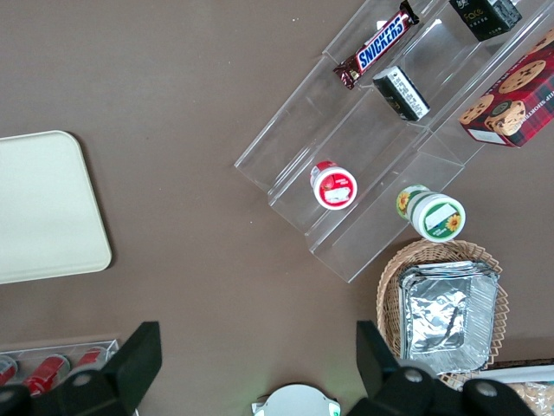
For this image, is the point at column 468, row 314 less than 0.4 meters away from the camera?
no

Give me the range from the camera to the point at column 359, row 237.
approx. 55.0 centimeters

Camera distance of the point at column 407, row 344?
approx. 60.0 centimeters

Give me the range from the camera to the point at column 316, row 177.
approx. 41.4 centimeters

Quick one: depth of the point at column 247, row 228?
approx. 61.5 centimeters

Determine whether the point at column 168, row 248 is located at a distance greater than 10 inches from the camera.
yes

